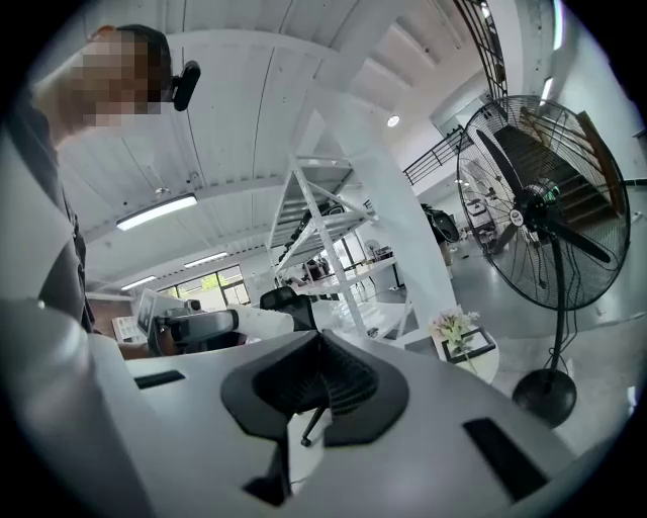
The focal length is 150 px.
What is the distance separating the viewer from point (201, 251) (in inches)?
130.74

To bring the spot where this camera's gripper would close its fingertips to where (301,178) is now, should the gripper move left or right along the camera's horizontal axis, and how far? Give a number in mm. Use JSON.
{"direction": "left", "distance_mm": 128}

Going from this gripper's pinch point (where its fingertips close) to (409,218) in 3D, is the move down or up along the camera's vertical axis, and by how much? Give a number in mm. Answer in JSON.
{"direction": "up", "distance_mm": 287}

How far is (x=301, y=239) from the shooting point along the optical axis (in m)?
1.13

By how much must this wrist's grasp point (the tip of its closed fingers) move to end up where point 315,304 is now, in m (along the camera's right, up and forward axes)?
(-0.125, -0.758, 2.418)

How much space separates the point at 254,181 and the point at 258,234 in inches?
76.06

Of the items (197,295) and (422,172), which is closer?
(197,295)

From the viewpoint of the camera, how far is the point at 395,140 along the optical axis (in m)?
4.75

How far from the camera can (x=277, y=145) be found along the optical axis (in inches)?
67.98

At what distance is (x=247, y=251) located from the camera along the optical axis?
15.217ft

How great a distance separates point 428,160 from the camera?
4.32 m

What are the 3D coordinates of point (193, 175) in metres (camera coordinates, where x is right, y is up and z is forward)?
(-1.703, 1.060, 1.497)

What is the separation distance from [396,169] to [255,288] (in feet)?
15.28

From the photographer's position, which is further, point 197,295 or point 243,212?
point 197,295

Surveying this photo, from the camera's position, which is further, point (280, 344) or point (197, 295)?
point (197, 295)

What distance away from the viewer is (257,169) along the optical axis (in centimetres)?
200.4

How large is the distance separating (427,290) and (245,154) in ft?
7.92

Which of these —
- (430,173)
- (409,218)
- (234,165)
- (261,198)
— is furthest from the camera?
(430,173)

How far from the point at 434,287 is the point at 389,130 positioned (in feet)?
21.58

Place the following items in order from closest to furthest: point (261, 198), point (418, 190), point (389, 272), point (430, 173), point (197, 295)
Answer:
point (261, 198) < point (389, 272) < point (197, 295) < point (430, 173) < point (418, 190)

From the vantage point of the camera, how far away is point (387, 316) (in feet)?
3.68

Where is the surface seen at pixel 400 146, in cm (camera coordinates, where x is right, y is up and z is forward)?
(297.4, 424.9, 475.9)

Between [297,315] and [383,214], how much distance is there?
1.08 metres

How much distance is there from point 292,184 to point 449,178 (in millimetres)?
5788

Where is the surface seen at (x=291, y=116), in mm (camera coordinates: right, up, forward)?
(-370, 1614, 1380)

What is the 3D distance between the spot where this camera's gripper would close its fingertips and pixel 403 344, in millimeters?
763

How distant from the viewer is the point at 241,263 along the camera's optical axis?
4.50 meters
